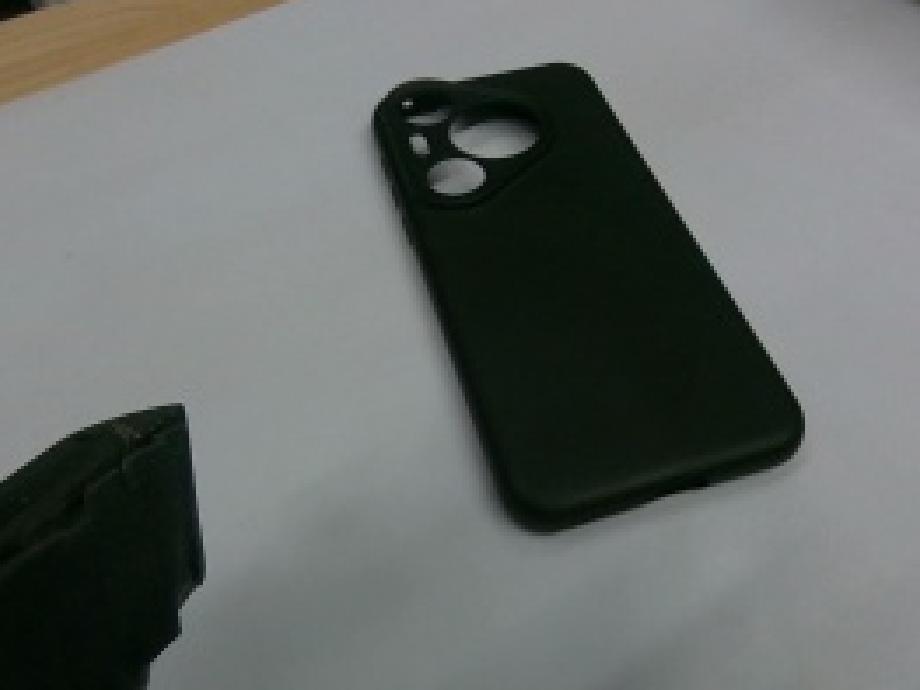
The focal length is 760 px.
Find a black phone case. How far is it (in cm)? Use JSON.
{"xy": [627, 390], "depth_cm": 18.8}
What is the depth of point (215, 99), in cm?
26.9
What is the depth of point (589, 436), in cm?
18.2
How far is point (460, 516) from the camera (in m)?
0.181
